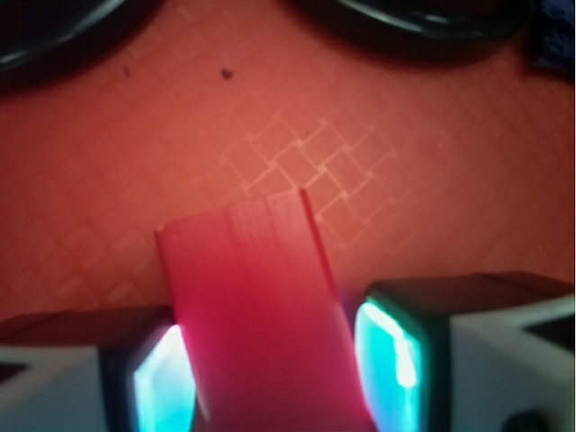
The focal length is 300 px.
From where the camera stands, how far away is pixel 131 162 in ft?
0.206

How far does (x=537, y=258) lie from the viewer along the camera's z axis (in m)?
0.072

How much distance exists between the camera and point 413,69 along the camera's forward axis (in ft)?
0.245

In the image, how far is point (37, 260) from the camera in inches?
2.26

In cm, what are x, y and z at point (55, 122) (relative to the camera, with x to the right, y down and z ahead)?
(-4.8, -2.1, 6.2)

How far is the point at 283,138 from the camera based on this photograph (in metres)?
0.068

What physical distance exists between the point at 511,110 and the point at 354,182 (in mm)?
54

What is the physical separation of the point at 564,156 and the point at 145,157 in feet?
0.376

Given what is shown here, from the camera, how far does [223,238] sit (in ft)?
0.167

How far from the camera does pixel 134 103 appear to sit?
0.065 meters

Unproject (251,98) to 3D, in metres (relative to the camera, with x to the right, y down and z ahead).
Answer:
(-0.005, -0.028, 0.068)

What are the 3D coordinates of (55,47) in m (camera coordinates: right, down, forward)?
(-0.049, -0.039, 0.060)

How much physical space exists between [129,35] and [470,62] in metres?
0.090

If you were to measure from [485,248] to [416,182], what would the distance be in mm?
24

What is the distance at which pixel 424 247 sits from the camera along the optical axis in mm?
68

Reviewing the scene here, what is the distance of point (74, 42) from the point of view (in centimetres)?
6.4

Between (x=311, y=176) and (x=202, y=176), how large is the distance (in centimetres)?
2.4

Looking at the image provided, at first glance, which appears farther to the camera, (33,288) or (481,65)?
(481,65)

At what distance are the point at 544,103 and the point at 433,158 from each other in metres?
0.047
